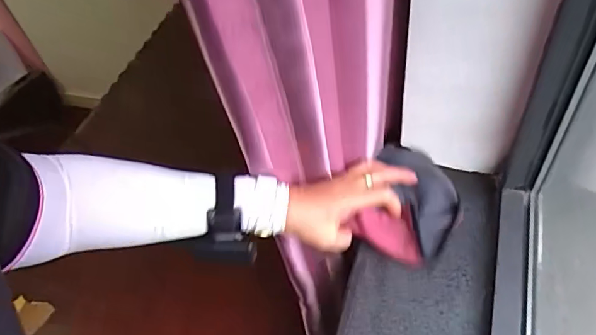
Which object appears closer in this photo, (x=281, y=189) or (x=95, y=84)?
(x=281, y=189)

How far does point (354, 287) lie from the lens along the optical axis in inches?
19.95

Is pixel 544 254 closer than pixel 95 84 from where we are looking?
Yes

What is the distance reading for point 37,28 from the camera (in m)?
1.906

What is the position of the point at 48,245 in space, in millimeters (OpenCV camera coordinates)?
(-235, 73, 446)

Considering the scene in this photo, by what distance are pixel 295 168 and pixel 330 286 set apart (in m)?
0.226

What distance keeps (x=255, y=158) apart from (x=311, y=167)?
67 millimetres

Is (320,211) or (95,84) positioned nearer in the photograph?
(320,211)

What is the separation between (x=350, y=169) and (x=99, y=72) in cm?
176.3

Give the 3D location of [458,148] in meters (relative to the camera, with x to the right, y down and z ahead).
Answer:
(0.194, -0.023, 0.575)

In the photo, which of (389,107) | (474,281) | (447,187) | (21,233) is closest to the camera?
(21,233)

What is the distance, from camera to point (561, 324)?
0.493 meters

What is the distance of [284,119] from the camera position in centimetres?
43.9

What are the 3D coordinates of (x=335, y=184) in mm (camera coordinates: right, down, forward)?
(42, 19, 528)

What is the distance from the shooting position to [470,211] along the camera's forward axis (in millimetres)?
562

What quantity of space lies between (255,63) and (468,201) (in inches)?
13.21

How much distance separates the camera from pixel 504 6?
1.477 feet

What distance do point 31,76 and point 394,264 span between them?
212.4cm

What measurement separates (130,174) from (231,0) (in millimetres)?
247

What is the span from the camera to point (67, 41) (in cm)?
191.3

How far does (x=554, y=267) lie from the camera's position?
1.705ft

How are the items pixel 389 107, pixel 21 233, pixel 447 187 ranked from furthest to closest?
pixel 389 107 > pixel 447 187 > pixel 21 233

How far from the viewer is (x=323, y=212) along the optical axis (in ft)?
1.640
